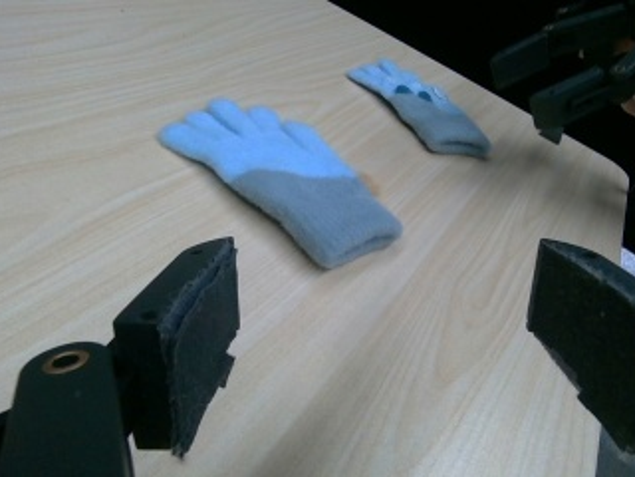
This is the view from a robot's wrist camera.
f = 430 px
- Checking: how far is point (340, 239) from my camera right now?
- 194 mm.
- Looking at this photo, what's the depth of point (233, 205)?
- 215 mm.
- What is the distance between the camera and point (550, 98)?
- 235 mm.
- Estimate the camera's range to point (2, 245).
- 168 mm.
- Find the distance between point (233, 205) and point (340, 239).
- 58 mm.
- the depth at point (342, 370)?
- 166 mm.
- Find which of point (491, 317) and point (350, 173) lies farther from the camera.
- Point (350, 173).
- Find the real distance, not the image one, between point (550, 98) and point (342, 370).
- 192 mm.
